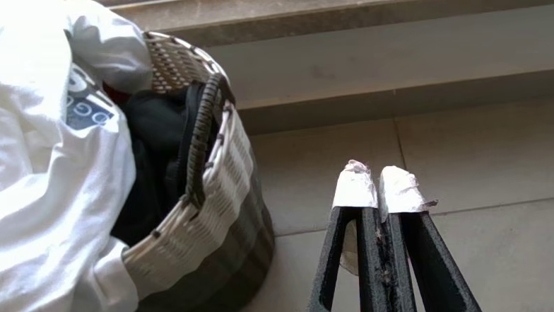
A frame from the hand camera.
Q1. Estimate depth: the basket seen at (214, 222).
A1. 0.506 m

Q2. Find the distance between the point at (227, 212) and the camera.
A2. 0.525 m

Q3. distance from camera to the point at (340, 75)?
A3. 0.848 m

Q4. Give me the depth of the point at (475, 199).
A4. 0.732 m

Q5. How far is the point at (340, 75) located from the basket seen at (214, 222)?
A5. 0.447 m

